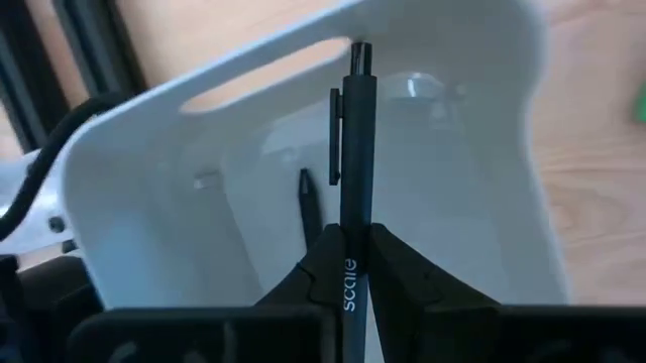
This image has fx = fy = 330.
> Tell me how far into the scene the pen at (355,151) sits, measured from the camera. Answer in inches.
4 in or so.
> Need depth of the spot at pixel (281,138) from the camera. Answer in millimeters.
Roughly 170 mm from the viewpoint.
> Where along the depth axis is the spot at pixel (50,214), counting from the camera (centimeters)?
Roughly 18 cm.
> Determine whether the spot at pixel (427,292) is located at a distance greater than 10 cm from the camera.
no
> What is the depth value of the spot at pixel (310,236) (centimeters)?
Roughly 17 cm from the viewpoint.
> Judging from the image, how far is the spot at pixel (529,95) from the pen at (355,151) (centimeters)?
About 10 cm, straight-line.
